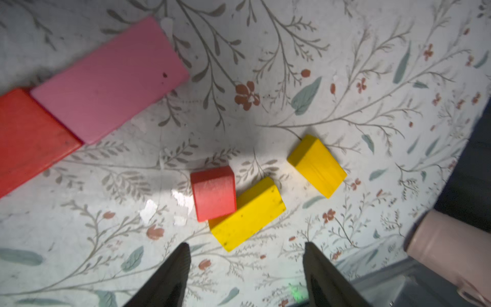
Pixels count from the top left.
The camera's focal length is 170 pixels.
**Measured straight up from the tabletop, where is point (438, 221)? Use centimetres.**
Its height is 1.9 cm.

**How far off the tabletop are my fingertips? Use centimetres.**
I'd estimate 5.0 cm.

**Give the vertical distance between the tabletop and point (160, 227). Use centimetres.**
It's 0.0 cm up.

